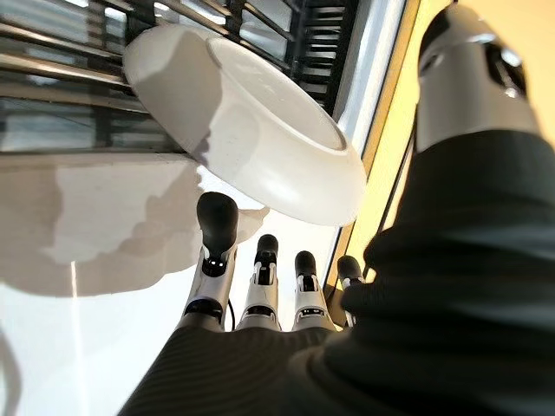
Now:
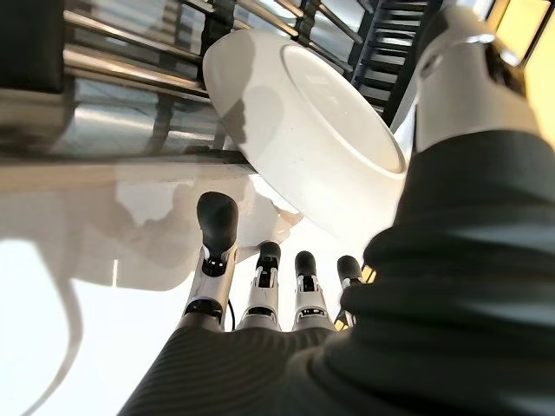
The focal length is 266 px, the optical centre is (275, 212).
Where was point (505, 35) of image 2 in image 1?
[421, 22]
